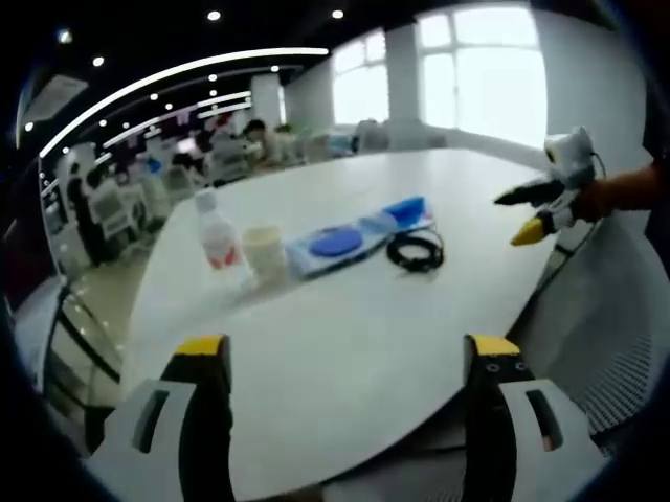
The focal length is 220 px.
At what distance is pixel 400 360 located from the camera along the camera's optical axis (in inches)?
8.92

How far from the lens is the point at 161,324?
264 millimetres

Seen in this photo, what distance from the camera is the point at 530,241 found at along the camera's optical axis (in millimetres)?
198

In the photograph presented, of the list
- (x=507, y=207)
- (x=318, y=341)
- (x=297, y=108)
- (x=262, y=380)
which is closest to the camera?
(x=262, y=380)

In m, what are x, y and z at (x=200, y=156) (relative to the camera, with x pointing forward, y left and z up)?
(2.453, 2.019, 1.263)

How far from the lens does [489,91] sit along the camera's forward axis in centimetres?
159.9

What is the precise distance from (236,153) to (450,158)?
8.686ft

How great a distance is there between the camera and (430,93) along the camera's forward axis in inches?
88.67

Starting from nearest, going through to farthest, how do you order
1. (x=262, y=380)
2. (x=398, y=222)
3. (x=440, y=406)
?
(x=440, y=406) < (x=262, y=380) < (x=398, y=222)

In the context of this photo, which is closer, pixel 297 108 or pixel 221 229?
pixel 221 229

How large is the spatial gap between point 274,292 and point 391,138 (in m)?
1.50

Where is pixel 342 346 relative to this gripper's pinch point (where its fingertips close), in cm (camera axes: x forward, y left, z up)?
(12.6, 0.0, -7.1)

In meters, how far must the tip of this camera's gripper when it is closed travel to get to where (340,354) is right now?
0.14

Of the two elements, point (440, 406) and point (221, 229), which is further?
point (221, 229)

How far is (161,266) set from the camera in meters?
0.41

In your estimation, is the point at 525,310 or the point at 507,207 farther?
the point at 507,207

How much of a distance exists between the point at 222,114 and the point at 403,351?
245.07 inches

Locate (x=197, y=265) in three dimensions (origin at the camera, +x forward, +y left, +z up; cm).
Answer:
(41.1, 32.4, -4.1)

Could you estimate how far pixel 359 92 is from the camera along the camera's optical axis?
330.6cm

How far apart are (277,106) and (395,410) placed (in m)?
6.03

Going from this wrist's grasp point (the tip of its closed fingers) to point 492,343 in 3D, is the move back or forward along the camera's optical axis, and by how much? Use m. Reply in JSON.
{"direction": "back", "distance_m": 0.038}

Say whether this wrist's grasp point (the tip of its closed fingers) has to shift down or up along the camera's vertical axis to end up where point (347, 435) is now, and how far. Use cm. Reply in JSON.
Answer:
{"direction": "down", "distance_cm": 13.0}

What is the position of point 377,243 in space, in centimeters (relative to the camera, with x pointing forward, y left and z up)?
(42.5, -6.3, 0.6)

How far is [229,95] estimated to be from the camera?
164.25 inches

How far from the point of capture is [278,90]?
4.44 m

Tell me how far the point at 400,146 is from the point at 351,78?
3.00 m

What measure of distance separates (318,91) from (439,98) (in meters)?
3.10
